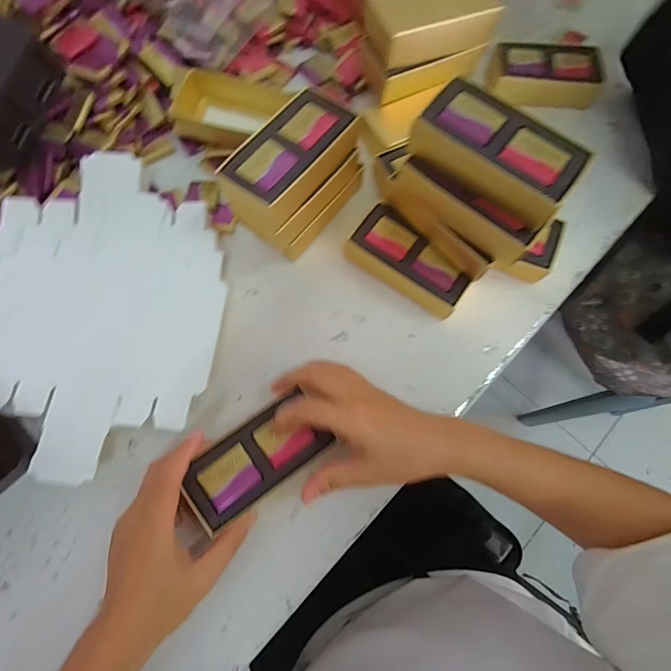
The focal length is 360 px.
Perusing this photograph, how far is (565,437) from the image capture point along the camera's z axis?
1.03 metres

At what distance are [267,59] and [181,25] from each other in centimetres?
9.5

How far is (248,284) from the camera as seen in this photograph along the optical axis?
1.143 feet

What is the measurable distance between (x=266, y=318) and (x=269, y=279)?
3.9cm

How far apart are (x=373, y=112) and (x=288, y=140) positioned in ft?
0.45

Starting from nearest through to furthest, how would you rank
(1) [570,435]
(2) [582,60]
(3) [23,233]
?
(3) [23,233] < (2) [582,60] < (1) [570,435]

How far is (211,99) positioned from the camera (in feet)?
1.28

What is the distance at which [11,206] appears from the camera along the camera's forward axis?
322mm

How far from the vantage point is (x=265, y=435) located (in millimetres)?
281

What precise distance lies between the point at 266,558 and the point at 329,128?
34.3 centimetres

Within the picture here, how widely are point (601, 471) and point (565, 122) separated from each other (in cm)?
37.6

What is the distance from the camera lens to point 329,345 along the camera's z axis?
1.108ft

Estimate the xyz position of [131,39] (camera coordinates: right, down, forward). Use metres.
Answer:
(-0.215, -0.313, 0.383)

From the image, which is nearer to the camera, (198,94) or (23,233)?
(23,233)

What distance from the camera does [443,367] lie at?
13.12 inches

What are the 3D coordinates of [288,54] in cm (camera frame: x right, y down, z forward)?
(-5.6, -33.8, 43.5)

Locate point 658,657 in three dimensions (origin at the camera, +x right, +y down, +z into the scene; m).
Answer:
(0.164, 0.164, 0.184)

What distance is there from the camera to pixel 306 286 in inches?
13.83

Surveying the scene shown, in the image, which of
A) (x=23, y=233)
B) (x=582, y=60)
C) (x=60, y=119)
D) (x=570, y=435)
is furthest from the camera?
(x=570, y=435)

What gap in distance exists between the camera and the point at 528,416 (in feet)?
3.19

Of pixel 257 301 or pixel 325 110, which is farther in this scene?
pixel 257 301

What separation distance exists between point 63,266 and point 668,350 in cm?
75.5

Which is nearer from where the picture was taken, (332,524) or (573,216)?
(332,524)
